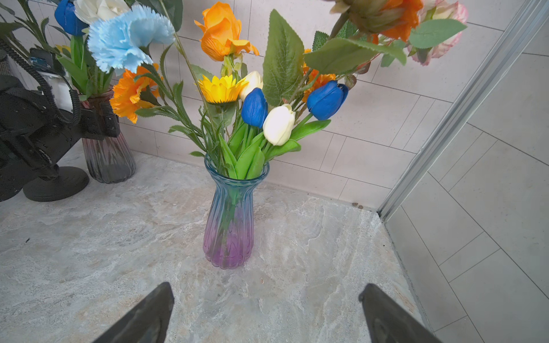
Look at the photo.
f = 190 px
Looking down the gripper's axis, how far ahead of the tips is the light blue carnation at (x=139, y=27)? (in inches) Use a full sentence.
The forward offset of the light blue carnation at (x=139, y=27) from the gripper's fingertips along the gripper's pointing direction is 5.3 inches.

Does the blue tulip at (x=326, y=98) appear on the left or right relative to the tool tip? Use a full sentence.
The lateral correction needed for the blue tulip at (x=326, y=98) is to the right.

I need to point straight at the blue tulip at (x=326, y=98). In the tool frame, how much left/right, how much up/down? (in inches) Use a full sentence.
The in-plane displacement from the gripper axis to the blue tulip at (x=326, y=98) amounts to 2.4 inches to the right and 2.7 inches up.

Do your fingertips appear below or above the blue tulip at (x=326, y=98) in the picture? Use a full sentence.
The fingertips appear below the blue tulip at (x=326, y=98) in the picture.

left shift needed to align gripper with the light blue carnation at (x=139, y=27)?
yes

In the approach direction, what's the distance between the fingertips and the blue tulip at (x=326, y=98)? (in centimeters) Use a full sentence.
The forward offset of the blue tulip at (x=326, y=98) from the gripper's fingertips along the gripper's pointing direction is 15.7 centimeters.

